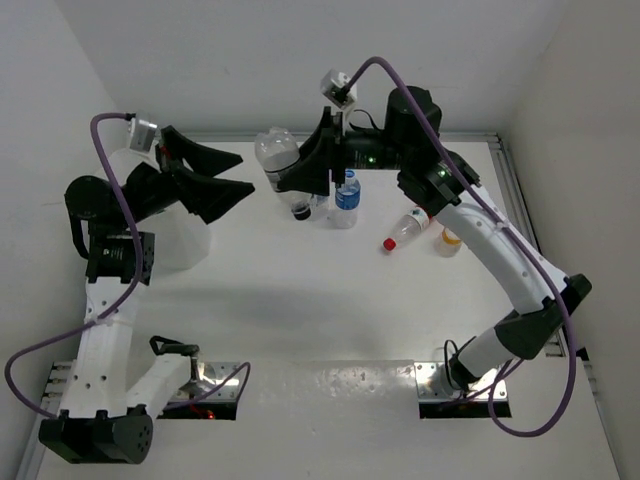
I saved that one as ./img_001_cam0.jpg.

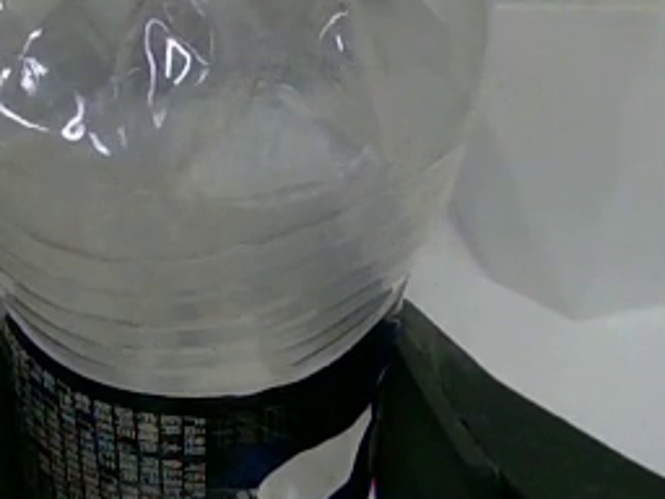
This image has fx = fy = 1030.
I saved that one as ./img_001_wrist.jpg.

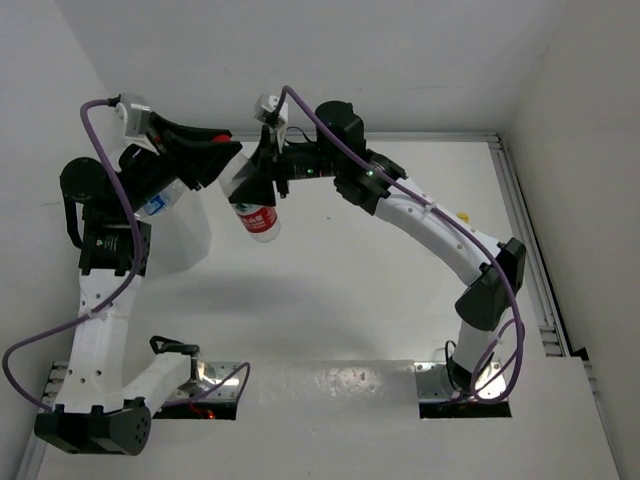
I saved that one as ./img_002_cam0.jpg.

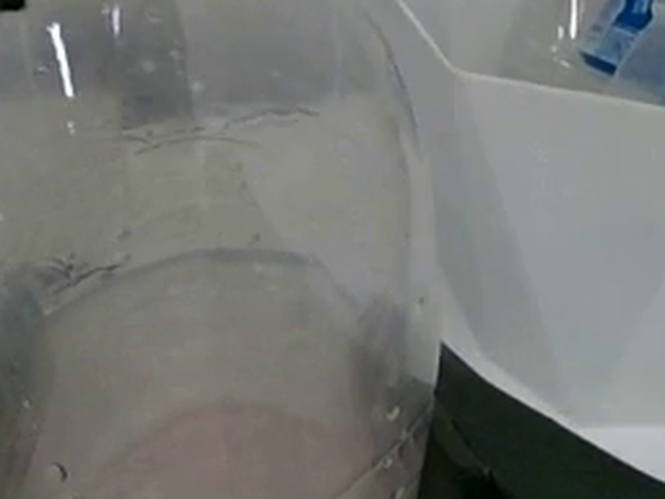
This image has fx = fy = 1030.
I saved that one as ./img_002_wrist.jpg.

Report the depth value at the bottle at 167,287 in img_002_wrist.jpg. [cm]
8.2 cm
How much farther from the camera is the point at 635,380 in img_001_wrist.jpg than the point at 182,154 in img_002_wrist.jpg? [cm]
53.9 cm
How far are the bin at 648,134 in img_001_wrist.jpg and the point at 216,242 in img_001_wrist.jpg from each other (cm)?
41.4 cm
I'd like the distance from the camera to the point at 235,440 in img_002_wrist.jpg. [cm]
8.8 cm
